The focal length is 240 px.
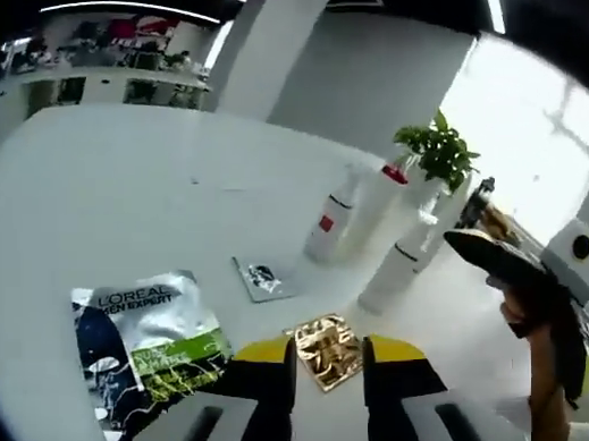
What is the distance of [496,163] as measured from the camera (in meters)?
1.527

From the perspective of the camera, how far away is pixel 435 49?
1470mm

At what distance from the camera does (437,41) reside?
4.684 feet

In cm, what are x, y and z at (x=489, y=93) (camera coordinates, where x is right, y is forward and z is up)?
(174.1, 142.7, 122.0)

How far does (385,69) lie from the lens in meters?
1.795

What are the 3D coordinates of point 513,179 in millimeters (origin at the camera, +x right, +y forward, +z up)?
(1903, 1434, 390)

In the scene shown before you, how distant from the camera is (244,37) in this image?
6.103 ft

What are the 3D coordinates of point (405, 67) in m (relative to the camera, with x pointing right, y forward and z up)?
(0.954, 1.684, 1.414)

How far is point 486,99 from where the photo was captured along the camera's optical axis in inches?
57.75

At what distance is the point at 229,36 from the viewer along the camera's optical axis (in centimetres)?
178.7

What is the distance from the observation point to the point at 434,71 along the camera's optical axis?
61.23 inches

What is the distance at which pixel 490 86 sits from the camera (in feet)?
4.594
